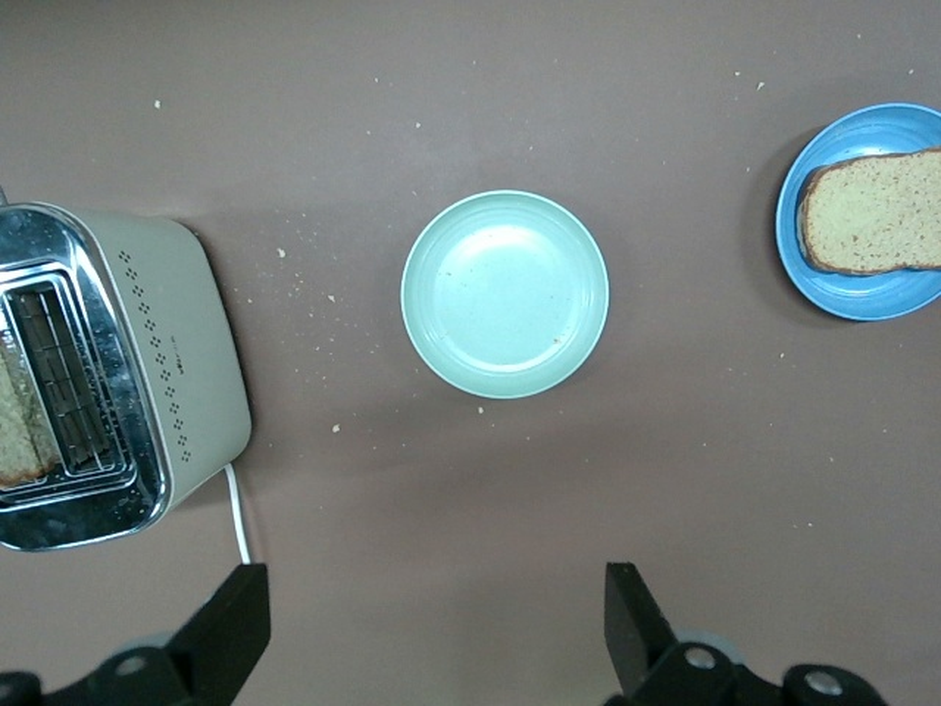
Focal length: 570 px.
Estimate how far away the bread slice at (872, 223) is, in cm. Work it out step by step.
Physical span ≈ 10.9 cm
Edges: (867, 156), (877, 272)
Apparent span = √((877 − 867)² + (272 − 156)²) = 116 px
Distance from the camera = focal length × physical span / apparent span = 570 × 10.9 / 116 = 53.6 cm
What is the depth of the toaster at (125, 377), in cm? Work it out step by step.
Physical span ≈ 24.6 cm
Edges: (125, 215), (125, 534)
Apparent span = 534 − 215 = 319 px
Distance from the camera = focal length × physical span / apparent span = 570 × 24.6 / 319 = 44.0 cm
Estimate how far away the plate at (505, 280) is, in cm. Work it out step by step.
Physical span ≈ 19.8 cm
Edges: (505, 191), (505, 397)
Apparent span = 397 − 191 = 206 px
Distance from the camera = focal length × physical span / apparent span = 570 × 19.8 / 206 = 54.8 cm
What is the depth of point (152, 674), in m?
0.101
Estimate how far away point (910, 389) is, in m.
0.582
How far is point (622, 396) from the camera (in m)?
0.585
